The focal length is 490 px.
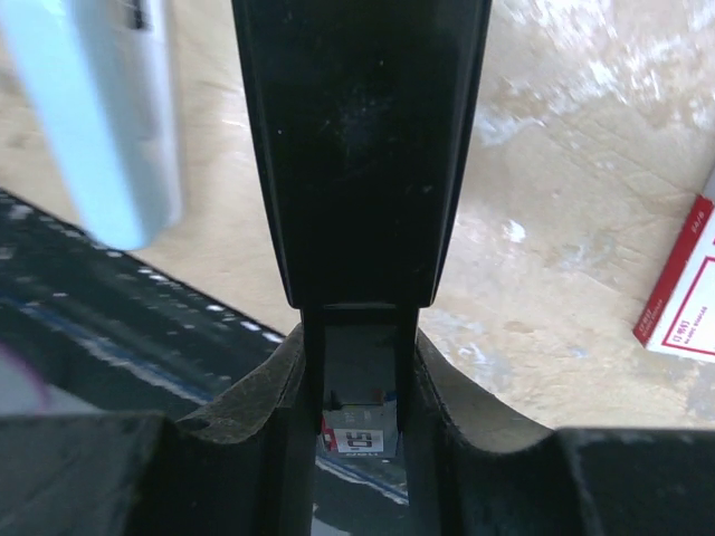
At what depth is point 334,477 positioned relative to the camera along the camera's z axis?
28.5 cm

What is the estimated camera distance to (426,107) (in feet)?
0.186

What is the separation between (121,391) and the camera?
0.286 metres

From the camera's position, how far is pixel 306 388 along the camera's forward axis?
10.1 cm

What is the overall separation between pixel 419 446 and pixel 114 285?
0.224 m

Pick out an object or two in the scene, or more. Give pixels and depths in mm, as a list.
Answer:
- pale blue bar (95, 112): 167 mm
- counter (577, 279): 214 mm

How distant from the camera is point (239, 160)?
0.720 feet

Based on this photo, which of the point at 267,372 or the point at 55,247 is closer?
the point at 267,372

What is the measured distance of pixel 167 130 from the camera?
0.711 feet

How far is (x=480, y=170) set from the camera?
0.661 feet

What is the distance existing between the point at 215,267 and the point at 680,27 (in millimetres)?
218

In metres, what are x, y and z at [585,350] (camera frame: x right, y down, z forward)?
(0.109, 0.039, 0.229)

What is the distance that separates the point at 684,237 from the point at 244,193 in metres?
0.189

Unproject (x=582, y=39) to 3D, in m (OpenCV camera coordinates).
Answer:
(0.082, -0.083, 0.175)

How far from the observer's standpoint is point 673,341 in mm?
202

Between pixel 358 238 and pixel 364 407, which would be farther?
pixel 364 407

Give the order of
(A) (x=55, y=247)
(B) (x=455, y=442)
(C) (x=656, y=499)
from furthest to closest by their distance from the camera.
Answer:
(A) (x=55, y=247) > (B) (x=455, y=442) > (C) (x=656, y=499)

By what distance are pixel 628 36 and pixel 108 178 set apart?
0.198 metres
